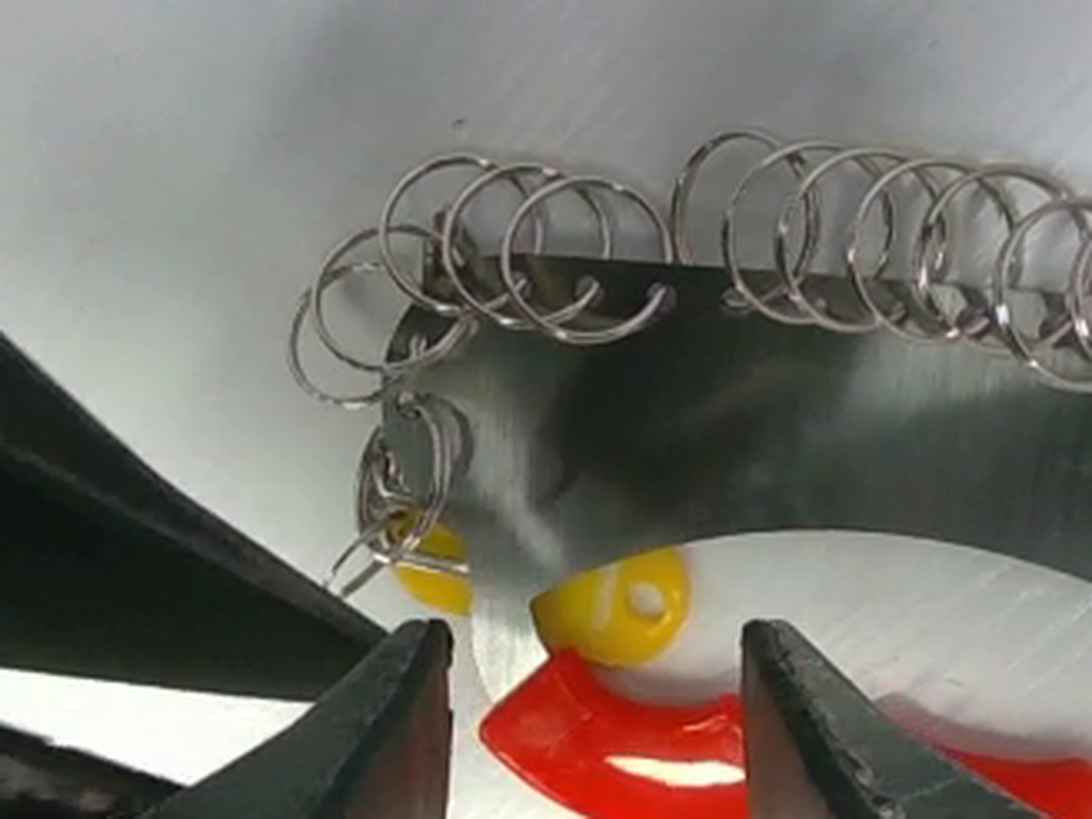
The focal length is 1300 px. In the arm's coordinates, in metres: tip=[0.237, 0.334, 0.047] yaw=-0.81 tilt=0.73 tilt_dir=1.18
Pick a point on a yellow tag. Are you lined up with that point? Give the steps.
Yellow tag: pixel (624, 610)
Going straight down, the gripper lands at: (687, 560)
Offset right in the picture ≈ -0.010 m
Offset up in the picture ≈ -0.009 m
Picture right, in the arm's axes = (cos(yaw), sin(yaw)) = (cos(-0.81), sin(-0.81)) = (0.689, -0.724)
Picture up, in the arm's axes = (-sin(yaw), cos(yaw)) = (0.724, 0.689)
Move = offset right × picture right + offset up × picture up = -0.010 × (0.689, -0.724) + (-0.009) × (0.724, 0.689) = (-0.013, 0.001) m
New position = tip + move = (0.237, 0.334) + (-0.013, 0.001) = (0.224, 0.335) m
Length of the move = √((-0.013)² + 0.001²) = 0.013 m
Lined up (within 0.02 m)? 0.013 < 0.02, so yes
